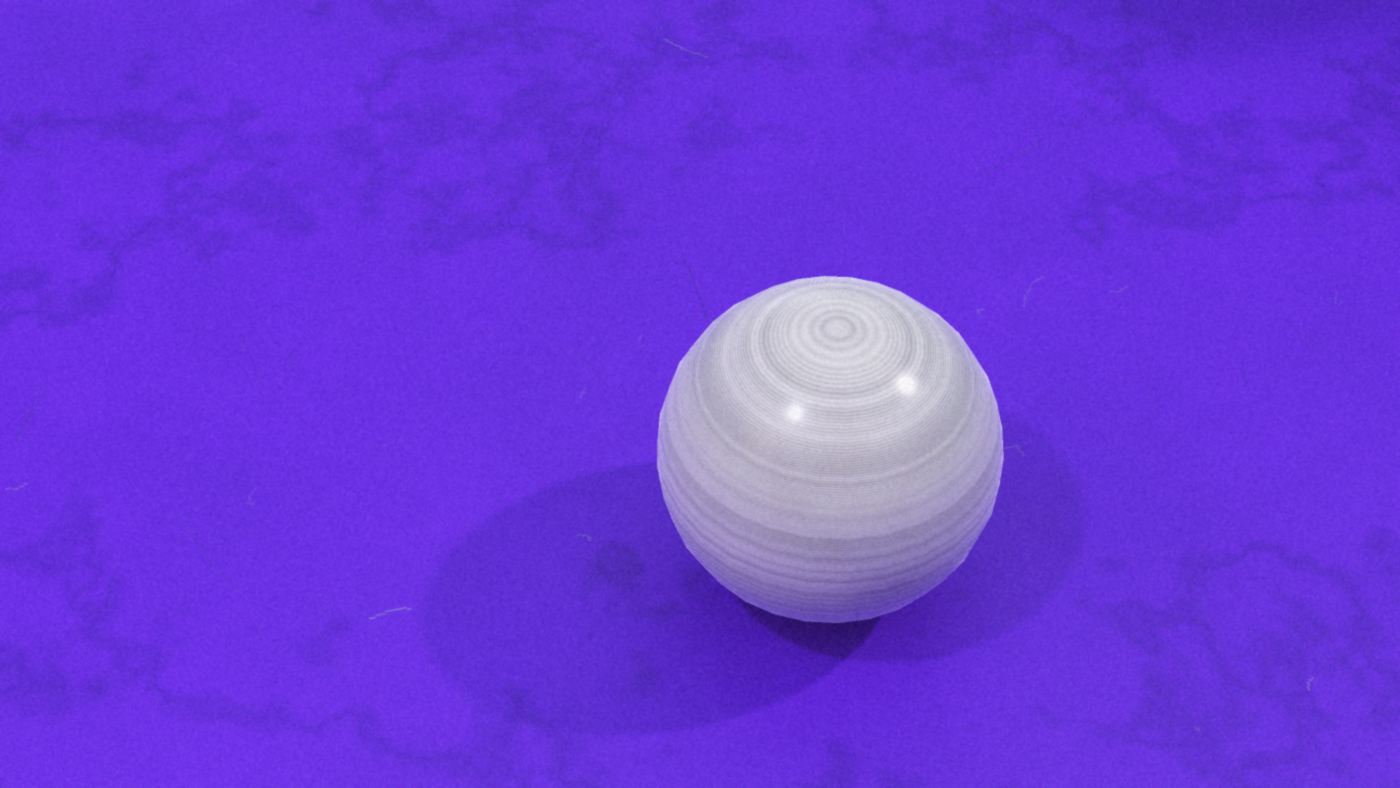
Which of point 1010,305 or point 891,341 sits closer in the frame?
point 891,341

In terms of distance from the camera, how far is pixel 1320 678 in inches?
17.19

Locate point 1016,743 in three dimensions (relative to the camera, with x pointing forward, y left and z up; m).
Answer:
(0.426, -0.060, -0.067)

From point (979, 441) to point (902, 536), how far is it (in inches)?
0.94

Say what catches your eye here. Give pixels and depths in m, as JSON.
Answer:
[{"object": "ball", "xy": [830, 449], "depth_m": 0.399}]

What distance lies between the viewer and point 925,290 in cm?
51.0

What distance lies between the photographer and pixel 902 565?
0.41 meters

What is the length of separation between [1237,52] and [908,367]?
20.9 centimetres

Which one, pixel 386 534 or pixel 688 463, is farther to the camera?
pixel 386 534

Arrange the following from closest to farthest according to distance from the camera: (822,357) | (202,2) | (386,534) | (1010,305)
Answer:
(822,357) < (386,534) < (1010,305) < (202,2)

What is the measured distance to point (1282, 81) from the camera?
562mm

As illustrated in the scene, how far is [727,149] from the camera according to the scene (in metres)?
0.54

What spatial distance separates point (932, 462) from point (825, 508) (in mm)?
21

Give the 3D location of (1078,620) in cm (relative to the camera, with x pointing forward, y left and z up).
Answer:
(44.6, -7.6, -4.5)

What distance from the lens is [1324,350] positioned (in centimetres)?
49.8

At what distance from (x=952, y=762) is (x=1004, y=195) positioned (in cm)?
16.2

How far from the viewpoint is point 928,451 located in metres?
0.40

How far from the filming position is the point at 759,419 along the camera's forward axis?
402 millimetres
